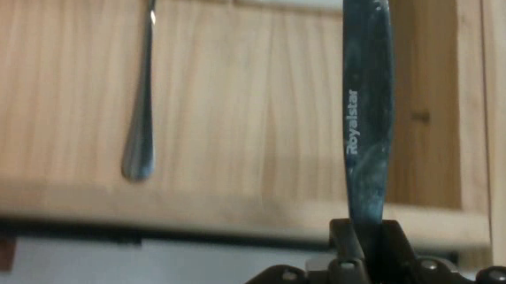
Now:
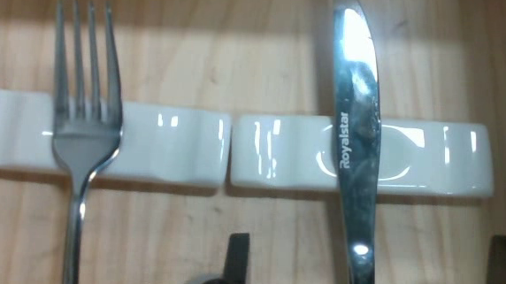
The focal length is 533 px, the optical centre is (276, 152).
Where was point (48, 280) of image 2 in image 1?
[133, 40]
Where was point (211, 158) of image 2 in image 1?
out of view
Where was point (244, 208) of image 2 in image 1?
[243, 13]
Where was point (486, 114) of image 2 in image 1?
out of view
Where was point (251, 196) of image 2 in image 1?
[248, 7]
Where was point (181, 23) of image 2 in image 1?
out of view
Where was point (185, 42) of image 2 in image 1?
out of view
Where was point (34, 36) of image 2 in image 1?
out of view
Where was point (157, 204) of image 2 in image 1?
[194, 7]
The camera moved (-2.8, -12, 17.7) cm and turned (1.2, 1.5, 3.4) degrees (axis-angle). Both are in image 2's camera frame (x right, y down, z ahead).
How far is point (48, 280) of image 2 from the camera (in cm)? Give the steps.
In image 1: (133, 40)
Lens distortion: small
With the camera's turn undone = (133, 40) rotated by (-1.2, -1.5, -3.4) degrees = (112, 60)
Disparity in y = 60 − 280 = -220 px
Pixels from centre = 60 − 152 = -92 px
Depth = (focal length × move down − pixels from centre × move ahead) ÷ disparity = (533 × (-12) − (-92) × 17.7) ÷ (-220) = (-6396 − (-1628.4)) ÷ (-220) = -4767.6 ÷ (-220) = 21.7 cm
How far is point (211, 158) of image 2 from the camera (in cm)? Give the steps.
In image 1: out of view, so can't triangulate
Depth by eye ≈ 22.7 cm
